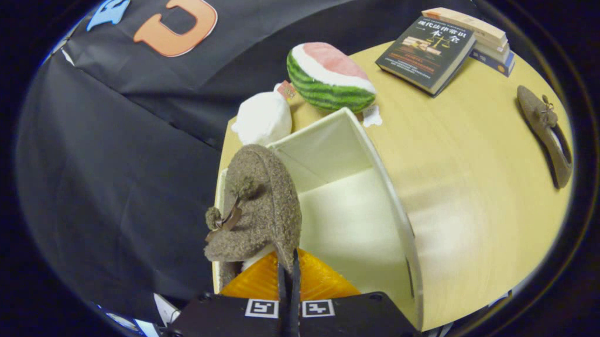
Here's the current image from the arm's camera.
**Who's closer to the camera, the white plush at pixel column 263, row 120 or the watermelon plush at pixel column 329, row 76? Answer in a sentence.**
The watermelon plush is in front.

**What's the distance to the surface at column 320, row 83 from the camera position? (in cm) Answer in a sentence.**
I'd estimate 30.5 centimetres.

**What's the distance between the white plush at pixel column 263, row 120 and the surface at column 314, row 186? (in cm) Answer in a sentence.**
It comes to 18.6 centimetres.

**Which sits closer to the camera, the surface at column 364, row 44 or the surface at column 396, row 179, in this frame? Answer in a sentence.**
That would be the surface at column 396, row 179.

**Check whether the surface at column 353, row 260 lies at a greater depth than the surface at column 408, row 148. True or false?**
false

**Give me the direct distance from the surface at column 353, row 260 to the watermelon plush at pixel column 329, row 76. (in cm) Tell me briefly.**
About 34.9 centimetres, straight-line.

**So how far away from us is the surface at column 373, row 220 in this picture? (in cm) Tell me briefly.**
Roughly 25.1 centimetres.

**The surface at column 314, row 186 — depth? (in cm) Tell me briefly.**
31.7 centimetres, roughly.

